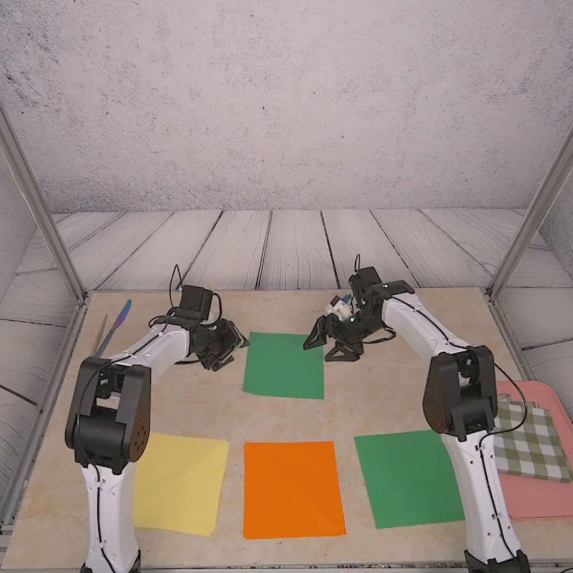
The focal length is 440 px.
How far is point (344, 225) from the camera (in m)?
1.115
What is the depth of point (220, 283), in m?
1.260
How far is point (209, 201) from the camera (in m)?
1.067
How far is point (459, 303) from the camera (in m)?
1.219
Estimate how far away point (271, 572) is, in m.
0.811
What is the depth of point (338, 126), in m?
0.928
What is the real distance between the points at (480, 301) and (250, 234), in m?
0.667
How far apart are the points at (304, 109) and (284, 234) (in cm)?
31.4
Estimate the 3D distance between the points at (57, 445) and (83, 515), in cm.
17.7
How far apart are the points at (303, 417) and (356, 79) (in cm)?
70.5
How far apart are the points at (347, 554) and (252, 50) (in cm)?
94.9
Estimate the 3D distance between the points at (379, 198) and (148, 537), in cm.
89.2
